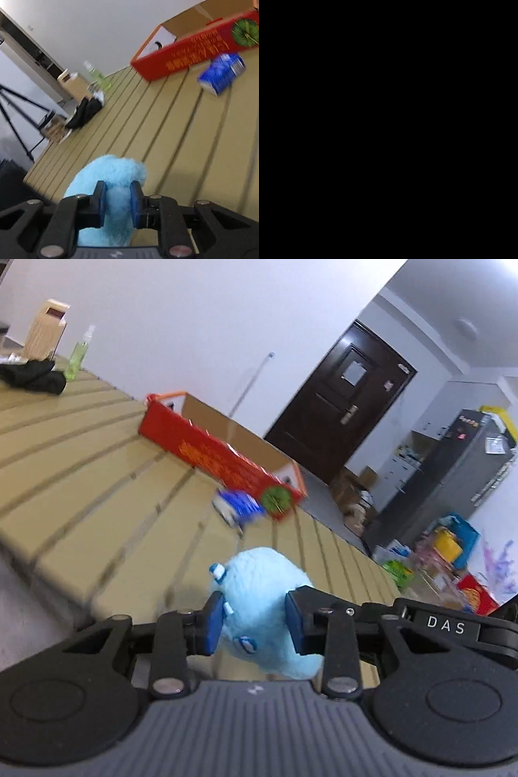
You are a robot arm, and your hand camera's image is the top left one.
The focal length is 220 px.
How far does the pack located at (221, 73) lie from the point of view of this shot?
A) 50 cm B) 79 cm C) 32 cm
C

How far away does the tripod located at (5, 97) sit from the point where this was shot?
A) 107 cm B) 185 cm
A

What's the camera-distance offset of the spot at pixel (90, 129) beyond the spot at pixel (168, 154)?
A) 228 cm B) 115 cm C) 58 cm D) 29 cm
D

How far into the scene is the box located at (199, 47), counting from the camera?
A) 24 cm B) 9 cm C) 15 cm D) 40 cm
D

